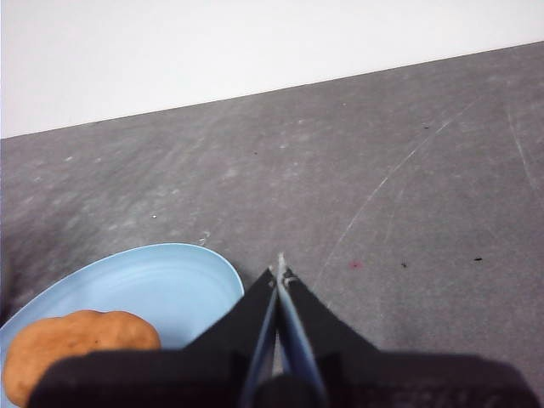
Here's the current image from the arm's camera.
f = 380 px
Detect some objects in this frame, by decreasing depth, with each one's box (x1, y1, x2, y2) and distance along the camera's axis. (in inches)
light blue plate: [0, 243, 244, 366]; 12.7 in
brown bread roll: [2, 310, 161, 407]; 9.0 in

